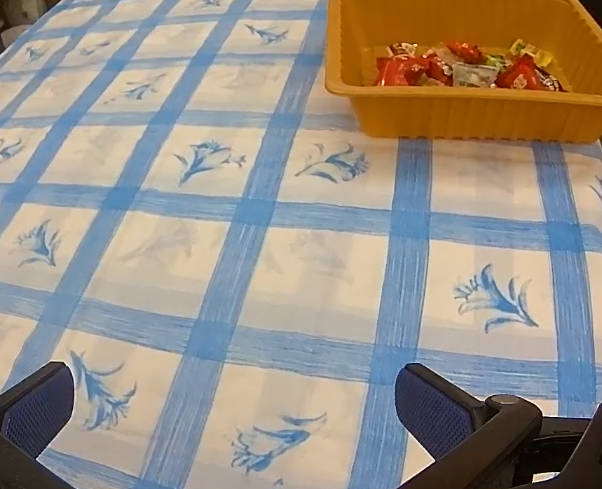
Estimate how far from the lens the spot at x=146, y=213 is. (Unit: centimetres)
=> 41.7 centimetres or so.
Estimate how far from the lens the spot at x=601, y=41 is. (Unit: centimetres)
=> 41.8 centimetres or so.
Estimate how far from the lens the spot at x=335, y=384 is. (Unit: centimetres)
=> 30.8 centimetres or so.
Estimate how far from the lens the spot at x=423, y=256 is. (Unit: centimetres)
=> 36.2 centimetres or so.
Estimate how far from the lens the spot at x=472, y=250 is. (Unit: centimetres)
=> 36.2 centimetres or so.
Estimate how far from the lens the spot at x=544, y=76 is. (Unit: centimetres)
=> 44.8 centimetres or so.
